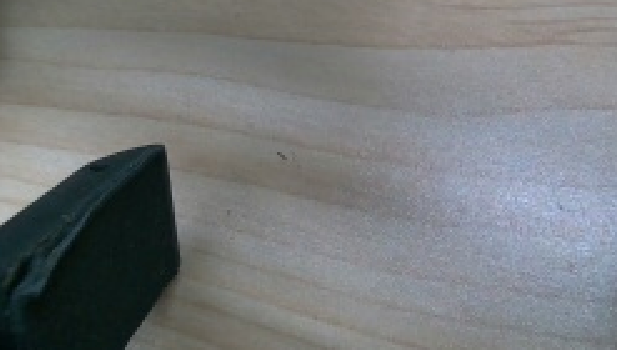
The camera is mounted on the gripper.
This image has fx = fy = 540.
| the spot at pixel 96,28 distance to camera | 15.9 cm |
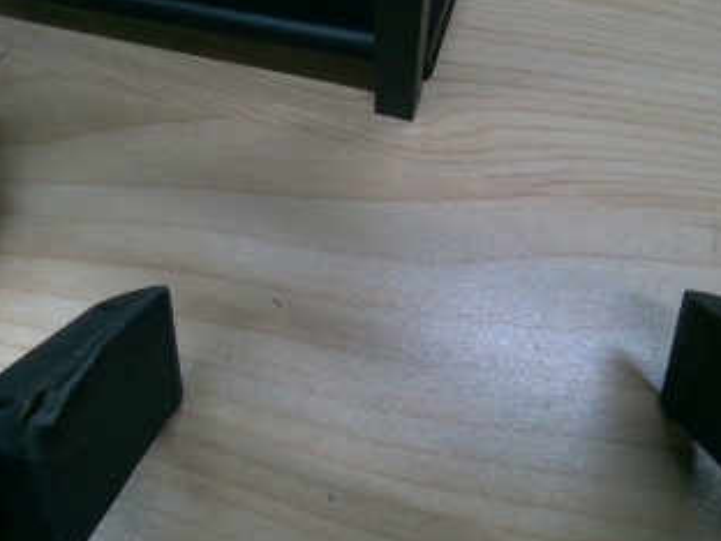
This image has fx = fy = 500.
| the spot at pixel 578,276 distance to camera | 13.1 cm |
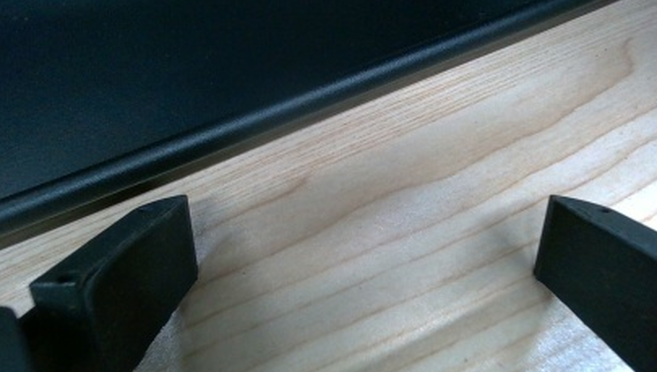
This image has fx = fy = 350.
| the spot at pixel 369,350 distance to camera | 8.1 cm |
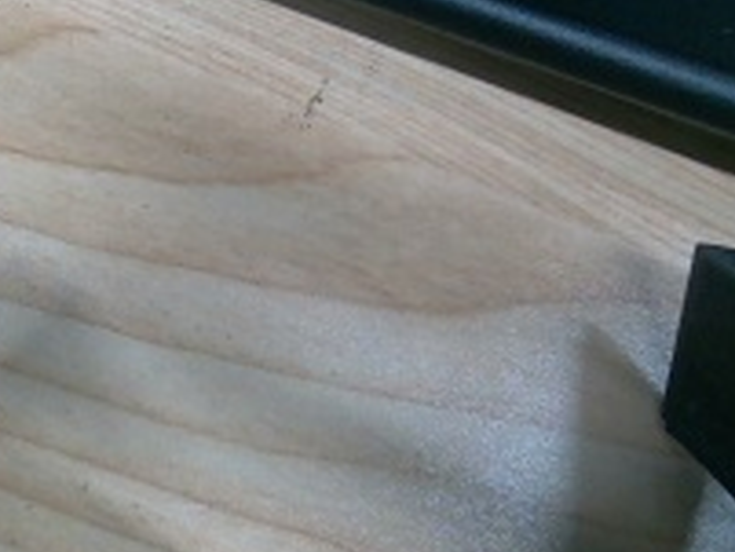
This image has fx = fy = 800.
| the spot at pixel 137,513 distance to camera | 11.9 cm |
